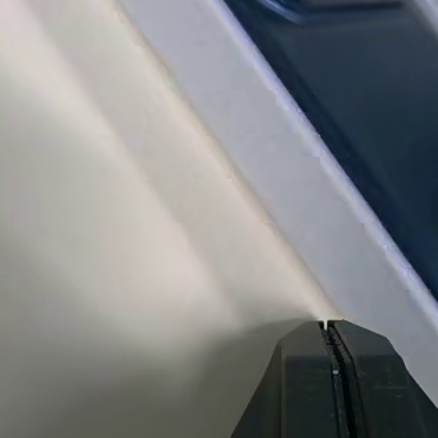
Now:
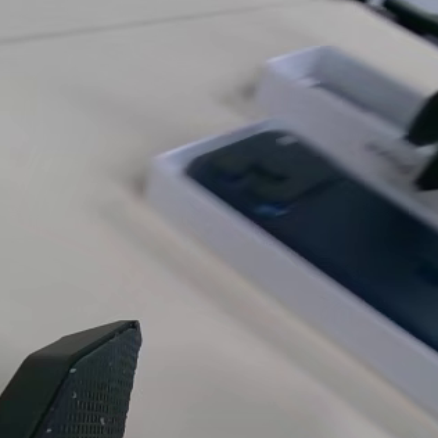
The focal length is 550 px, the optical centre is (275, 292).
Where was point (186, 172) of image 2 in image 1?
out of view
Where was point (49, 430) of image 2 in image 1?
on the gripper
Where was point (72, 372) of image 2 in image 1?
on the gripper
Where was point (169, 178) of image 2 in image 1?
out of view
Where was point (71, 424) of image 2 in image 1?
on the gripper
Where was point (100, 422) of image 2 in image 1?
on the gripper
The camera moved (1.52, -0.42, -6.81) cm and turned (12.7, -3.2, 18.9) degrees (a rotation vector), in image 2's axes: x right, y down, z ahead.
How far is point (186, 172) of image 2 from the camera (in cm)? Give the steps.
Match in image 1: out of view, so can't triangulate
Depth ~ 20.4 cm
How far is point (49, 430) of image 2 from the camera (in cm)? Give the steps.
Match in image 1: it moves with the camera, so can't triangulate
Depth ~ 6.4 cm
